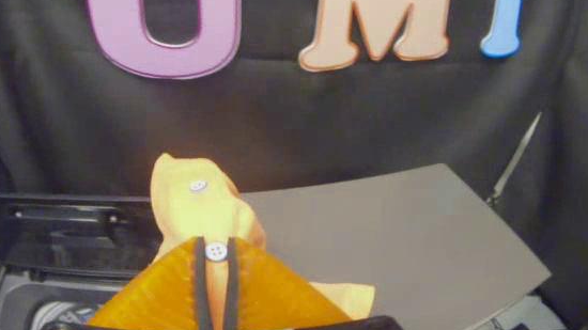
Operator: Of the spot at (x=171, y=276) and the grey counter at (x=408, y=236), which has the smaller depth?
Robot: Checking the spot at (x=171, y=276) against the grey counter at (x=408, y=236), the one with less depth is the spot at (x=171, y=276).
